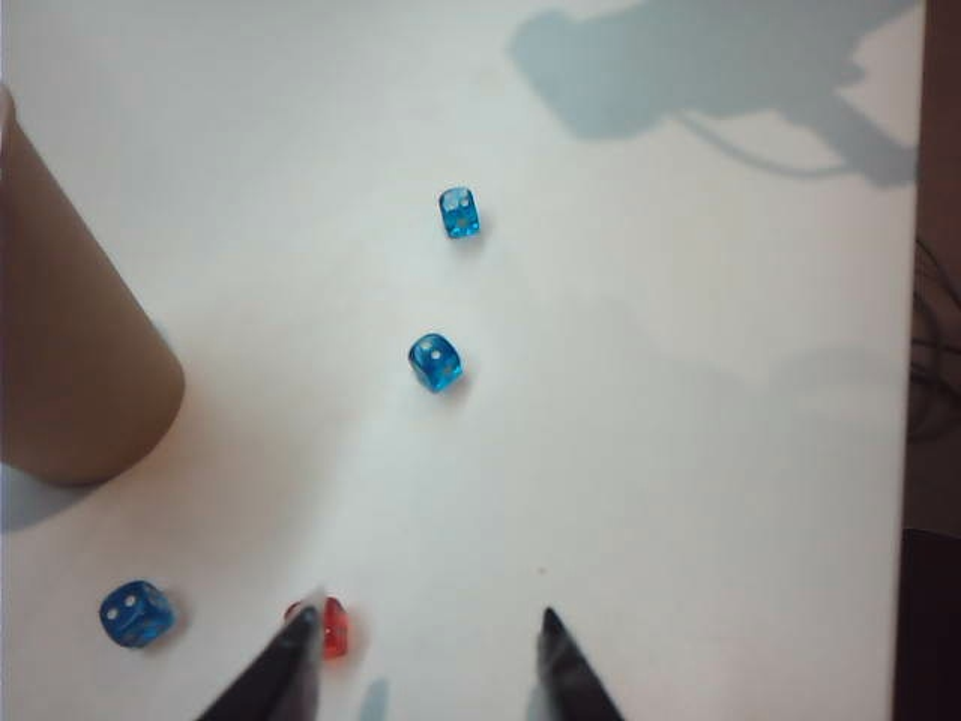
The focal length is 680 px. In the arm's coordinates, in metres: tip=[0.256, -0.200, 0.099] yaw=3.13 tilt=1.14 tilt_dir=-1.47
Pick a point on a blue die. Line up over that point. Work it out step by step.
Blue die: at (135, 612)
Going straight down, the gripper lands at: (521, 716)
Error right in the image ≈ -0.090 m
Error up in the image ≈ 0.020 m
Image right, in the arm's axes = (cos(yaw), sin(yaw)) = (cos(3.13), sin(3.13)) = (-1.000, 0.012)
Image up, in the arm's axes = (-sin(yaw), cos(yaw)) = (-0.012, -1.000)
Move = error right * image right + error up * image up = -0.090 * (-1.000, 0.012) + 0.020 * (-0.012, -1.000) = (0.090, -0.021) m
Goal = tip + move = (0.256, -0.200) + (0.090, -0.021) = (0.346, -0.221) m
Distance to move = sqrt(0.090^2 + (-0.021)^2) = 0.092 m
Lined up before the move (within 0.02 m)? 0.092 >= 0.02, so no
